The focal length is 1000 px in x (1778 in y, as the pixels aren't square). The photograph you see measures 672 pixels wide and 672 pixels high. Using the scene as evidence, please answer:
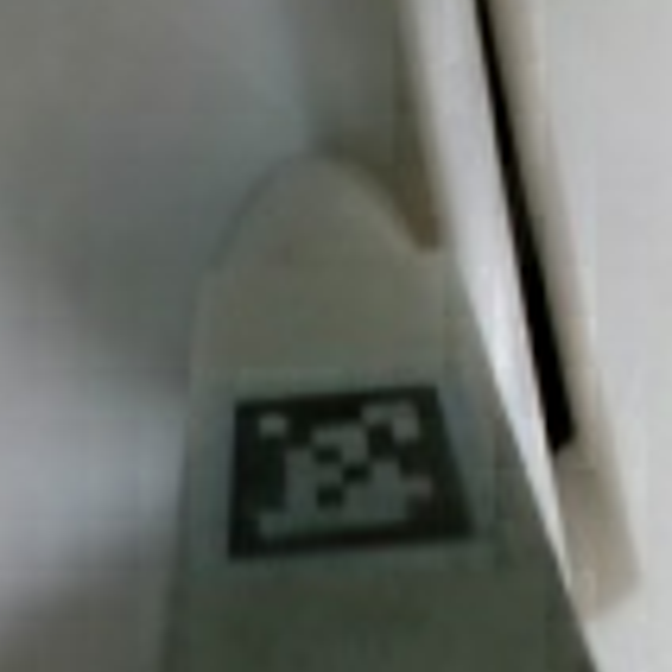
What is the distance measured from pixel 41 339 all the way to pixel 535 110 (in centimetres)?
7.5

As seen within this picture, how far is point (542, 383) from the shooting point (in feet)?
0.43

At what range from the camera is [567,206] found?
4.84 inches

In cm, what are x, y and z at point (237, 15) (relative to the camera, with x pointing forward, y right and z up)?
(14.2, -1.4, 2.5)

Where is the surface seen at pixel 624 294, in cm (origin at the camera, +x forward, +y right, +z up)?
(12.5, 3.6, 0.3)

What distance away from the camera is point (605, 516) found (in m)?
0.13

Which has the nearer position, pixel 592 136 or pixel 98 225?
pixel 592 136

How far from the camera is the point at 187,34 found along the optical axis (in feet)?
0.47

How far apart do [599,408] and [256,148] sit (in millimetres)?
52

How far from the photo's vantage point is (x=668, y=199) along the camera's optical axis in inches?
4.86

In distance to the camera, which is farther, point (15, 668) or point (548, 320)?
point (15, 668)

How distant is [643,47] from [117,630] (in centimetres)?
9.2

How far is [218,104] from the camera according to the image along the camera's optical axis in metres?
0.14

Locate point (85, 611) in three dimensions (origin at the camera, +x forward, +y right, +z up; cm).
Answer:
(15.6, -4.0, -2.5)

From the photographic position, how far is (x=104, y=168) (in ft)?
0.47

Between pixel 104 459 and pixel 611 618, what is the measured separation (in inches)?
2.96

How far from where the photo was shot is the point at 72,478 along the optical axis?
0.15 metres

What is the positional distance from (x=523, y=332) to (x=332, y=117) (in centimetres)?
3.4

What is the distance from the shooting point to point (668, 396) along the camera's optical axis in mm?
128
